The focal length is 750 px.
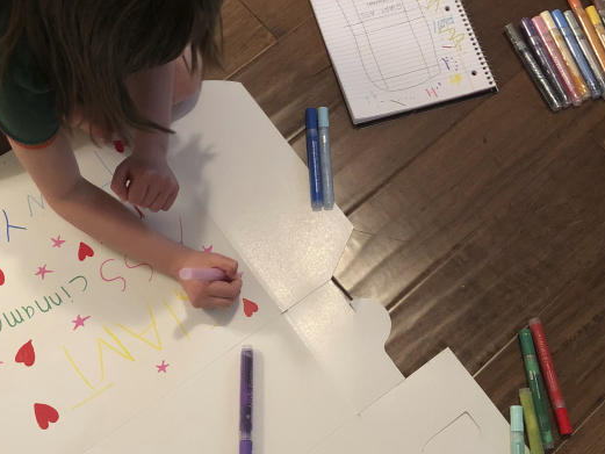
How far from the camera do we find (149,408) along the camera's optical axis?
779 mm

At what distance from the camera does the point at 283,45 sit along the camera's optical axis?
3.11 ft

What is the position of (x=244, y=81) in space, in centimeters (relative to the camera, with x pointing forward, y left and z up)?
(93, 7, 18)

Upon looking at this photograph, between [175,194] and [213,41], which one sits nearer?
[213,41]

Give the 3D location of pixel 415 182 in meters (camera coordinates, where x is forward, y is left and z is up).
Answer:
(0.91, -0.14, 0.05)

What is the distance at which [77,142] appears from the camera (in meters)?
0.87

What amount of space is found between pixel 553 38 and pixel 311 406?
1.84ft

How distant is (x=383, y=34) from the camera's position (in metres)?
0.95

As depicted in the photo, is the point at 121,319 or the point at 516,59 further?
the point at 516,59

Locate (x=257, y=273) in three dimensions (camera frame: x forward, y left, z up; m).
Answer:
(0.83, 0.05, -0.05)

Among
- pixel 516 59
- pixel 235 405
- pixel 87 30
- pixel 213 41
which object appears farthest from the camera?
pixel 516 59

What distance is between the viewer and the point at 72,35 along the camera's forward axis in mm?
509

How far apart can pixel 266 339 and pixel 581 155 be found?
458mm

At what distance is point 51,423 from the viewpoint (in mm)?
771

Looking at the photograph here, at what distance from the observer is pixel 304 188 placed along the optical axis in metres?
0.88

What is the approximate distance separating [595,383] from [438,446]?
20 cm

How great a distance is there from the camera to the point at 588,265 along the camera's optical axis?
889 mm

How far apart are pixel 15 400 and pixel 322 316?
33 centimetres

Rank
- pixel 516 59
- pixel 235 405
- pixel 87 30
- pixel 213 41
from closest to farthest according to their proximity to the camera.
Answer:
pixel 87 30, pixel 213 41, pixel 235 405, pixel 516 59

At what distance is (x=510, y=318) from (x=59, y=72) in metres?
0.57

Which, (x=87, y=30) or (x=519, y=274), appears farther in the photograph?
(x=519, y=274)

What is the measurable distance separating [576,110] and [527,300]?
10.3 inches

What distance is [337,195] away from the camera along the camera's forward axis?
892 millimetres
